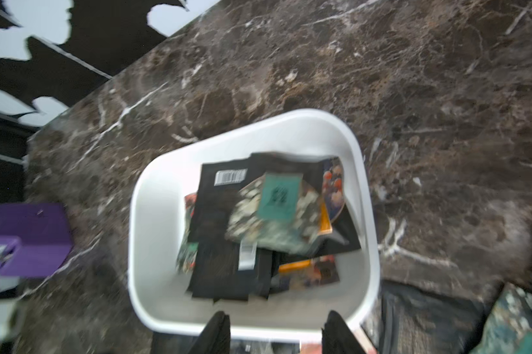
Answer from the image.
### Exercise: find the lateral displacement from the fingertips to the storage box at (153, 231). I need it in mm.
Left 142 mm.

### How far in the gripper's pointing direction does the storage box at (153, 231) lie beyond the fingertips? I need it in mm.
148 mm.

